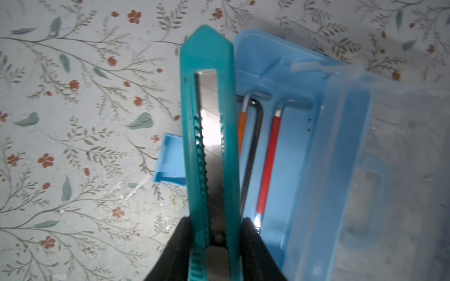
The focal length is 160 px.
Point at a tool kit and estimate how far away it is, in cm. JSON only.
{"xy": [302, 131], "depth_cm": 22.9}
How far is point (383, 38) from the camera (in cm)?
24.0
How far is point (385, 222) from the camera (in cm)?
24.9
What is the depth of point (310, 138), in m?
0.23
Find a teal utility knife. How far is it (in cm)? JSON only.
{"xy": [202, 167], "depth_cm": 7.9}
